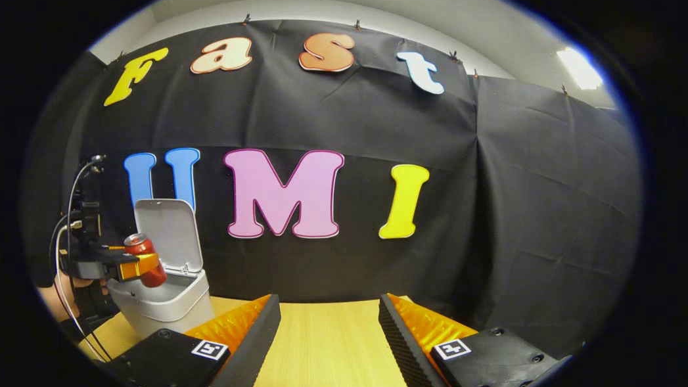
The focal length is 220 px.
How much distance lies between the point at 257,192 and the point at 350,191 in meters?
0.303

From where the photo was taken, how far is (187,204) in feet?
1.194

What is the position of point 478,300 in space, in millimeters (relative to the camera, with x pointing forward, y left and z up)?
(713, -660, -545)

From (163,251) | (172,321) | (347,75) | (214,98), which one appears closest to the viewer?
(172,321)

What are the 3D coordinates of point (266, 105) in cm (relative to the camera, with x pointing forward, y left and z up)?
(61.5, 25.1, 34.5)

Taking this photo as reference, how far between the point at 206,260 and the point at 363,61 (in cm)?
110.3

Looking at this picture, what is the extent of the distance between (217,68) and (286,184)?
0.601 meters

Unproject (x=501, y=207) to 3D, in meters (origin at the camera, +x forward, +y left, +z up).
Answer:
(0.775, -0.743, -0.053)

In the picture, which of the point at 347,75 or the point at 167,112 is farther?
the point at 347,75

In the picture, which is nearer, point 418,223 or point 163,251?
point 163,251

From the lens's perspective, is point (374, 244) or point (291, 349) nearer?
point (291, 349)

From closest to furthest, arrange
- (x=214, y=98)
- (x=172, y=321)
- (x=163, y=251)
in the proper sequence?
(x=172, y=321)
(x=163, y=251)
(x=214, y=98)

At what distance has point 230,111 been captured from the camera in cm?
57.4

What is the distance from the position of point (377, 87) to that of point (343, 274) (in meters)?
0.841

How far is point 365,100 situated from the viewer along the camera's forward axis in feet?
2.358

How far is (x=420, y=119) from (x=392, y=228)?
513 millimetres

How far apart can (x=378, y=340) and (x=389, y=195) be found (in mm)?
575

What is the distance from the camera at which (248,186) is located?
60.4 centimetres

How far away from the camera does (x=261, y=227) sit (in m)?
0.631

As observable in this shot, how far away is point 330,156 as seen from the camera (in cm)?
66.7

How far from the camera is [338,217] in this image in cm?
70.3

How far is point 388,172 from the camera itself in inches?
29.04

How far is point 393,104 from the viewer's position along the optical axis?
29.46 inches
